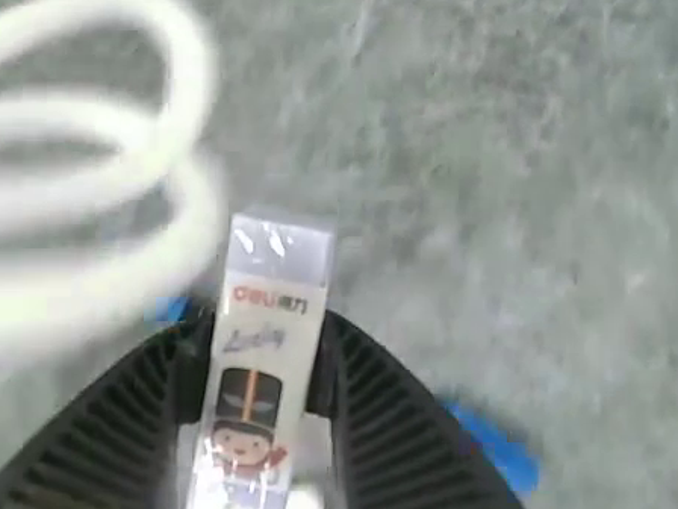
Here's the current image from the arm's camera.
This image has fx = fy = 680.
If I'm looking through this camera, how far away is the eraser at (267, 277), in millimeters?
Maybe 121 millimeters.
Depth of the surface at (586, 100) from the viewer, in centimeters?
Estimated at 17.7 centimeters.
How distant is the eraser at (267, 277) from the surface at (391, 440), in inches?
Around 1.4 inches, point to point.
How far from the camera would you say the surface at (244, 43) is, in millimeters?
It's about 170 millimeters away.
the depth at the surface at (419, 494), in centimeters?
Depth: 9.1 centimeters.
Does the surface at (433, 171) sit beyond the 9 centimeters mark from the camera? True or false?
true
